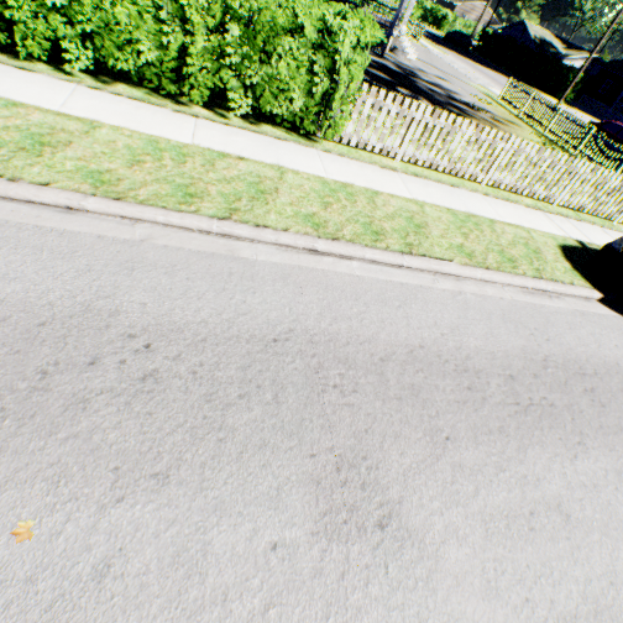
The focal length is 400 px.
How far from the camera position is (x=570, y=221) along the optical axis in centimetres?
961

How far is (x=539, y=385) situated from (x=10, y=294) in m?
5.50

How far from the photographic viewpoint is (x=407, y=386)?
4015 millimetres

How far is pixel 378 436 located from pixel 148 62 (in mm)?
7149

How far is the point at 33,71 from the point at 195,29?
2.55 meters

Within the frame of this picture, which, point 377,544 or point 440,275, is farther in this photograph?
point 440,275

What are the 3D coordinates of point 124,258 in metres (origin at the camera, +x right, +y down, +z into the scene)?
(-1.88, -0.54, 4.05)

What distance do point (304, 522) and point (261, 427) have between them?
76 cm

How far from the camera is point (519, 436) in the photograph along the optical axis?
4.00 m

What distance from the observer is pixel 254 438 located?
3.13 meters

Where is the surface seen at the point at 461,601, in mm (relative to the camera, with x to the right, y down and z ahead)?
(1031, 1973, 2760)

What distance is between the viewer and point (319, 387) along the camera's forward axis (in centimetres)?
367

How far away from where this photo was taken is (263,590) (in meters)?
2.47

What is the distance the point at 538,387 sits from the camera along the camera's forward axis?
467 centimetres

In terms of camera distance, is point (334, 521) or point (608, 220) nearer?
point (334, 521)

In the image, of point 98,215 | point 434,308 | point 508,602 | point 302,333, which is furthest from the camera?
point 434,308

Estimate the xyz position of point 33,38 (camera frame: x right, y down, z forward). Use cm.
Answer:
(-442, -436, 630)

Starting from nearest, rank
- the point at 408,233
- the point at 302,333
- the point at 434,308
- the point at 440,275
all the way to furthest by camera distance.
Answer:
the point at 302,333
the point at 434,308
the point at 440,275
the point at 408,233

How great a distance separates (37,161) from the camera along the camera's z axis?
4529 mm

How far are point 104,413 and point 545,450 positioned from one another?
4.05 m

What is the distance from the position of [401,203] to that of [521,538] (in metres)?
5.34

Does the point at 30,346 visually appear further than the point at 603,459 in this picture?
No

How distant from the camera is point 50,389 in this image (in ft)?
9.56
